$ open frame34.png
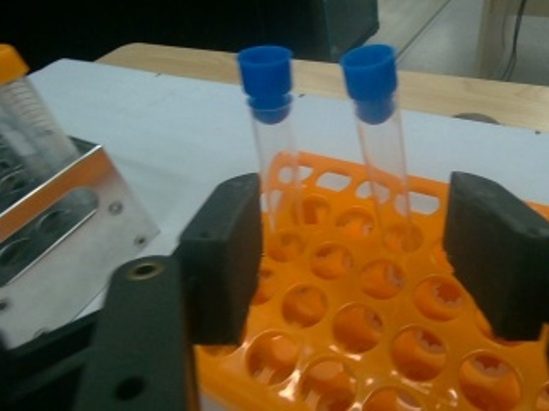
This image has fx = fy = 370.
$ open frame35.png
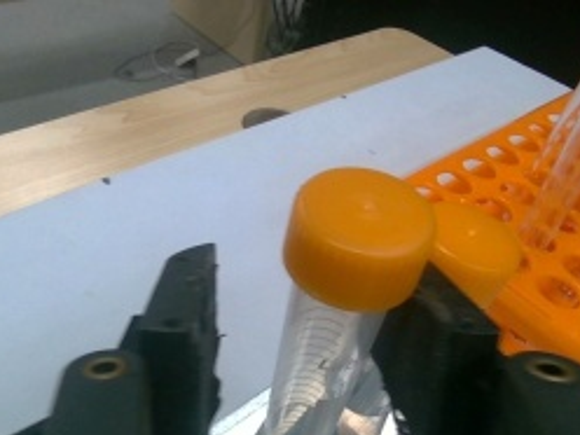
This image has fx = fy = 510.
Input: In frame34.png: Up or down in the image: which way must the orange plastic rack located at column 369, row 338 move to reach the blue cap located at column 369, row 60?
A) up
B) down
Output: A)
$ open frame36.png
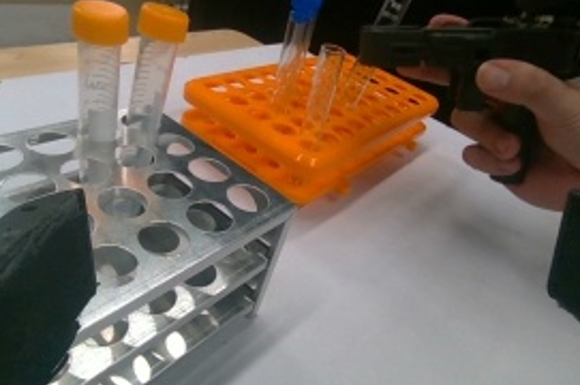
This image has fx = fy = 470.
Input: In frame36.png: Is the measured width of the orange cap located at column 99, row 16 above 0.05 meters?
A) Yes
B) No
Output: B)
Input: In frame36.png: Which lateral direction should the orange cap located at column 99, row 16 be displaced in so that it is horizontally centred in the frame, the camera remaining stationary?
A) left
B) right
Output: B)
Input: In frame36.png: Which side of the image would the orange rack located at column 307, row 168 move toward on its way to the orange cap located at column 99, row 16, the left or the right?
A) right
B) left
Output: B)
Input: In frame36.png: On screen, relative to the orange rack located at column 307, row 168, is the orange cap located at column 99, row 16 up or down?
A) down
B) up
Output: B)
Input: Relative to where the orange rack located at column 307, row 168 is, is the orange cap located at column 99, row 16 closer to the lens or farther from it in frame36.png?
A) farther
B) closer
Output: B)
